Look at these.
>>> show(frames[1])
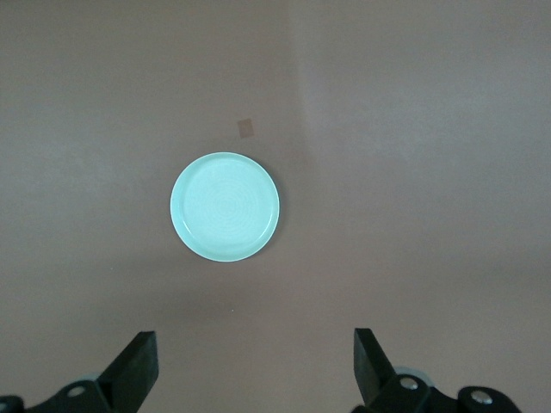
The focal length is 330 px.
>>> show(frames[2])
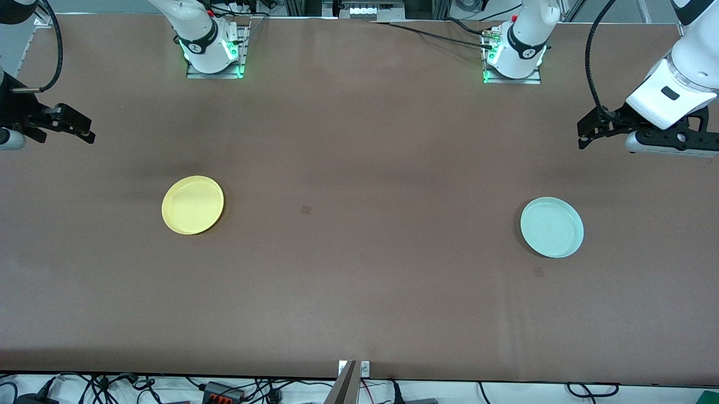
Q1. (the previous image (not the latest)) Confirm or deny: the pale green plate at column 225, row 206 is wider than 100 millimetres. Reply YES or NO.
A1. YES.

